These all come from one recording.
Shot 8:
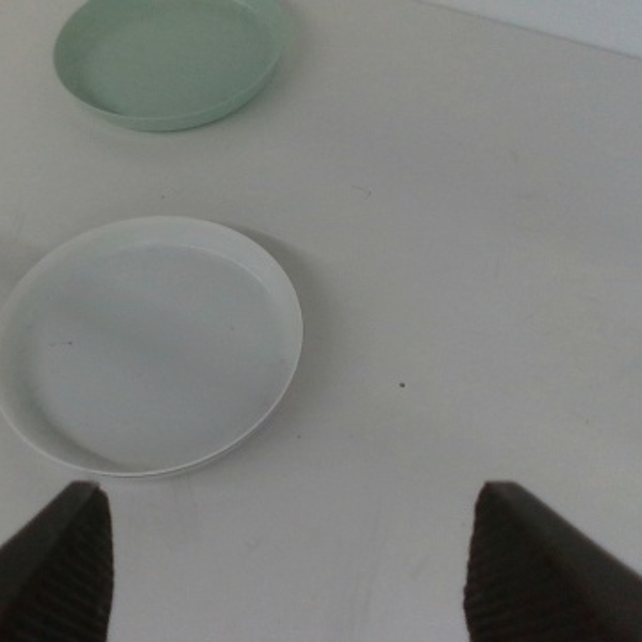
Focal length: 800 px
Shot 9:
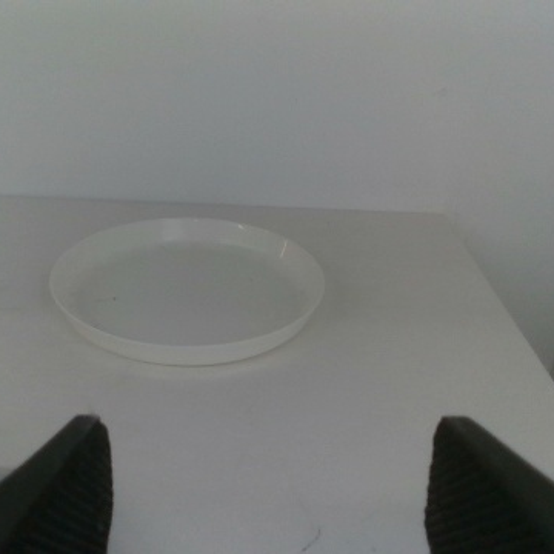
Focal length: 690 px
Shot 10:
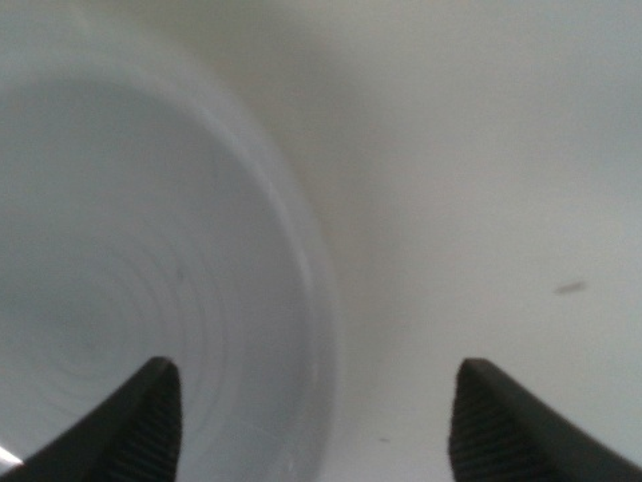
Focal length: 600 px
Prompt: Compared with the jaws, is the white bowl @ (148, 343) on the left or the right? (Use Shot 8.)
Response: I'm going with left.

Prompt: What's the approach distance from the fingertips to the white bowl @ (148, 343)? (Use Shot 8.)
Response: It's 0.356 m.

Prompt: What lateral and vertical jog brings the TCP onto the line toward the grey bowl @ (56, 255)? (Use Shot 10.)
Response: The offset is 0.079 m left and 0.001 m up.

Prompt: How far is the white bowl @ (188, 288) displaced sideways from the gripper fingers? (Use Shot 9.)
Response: It's 0.042 m left.

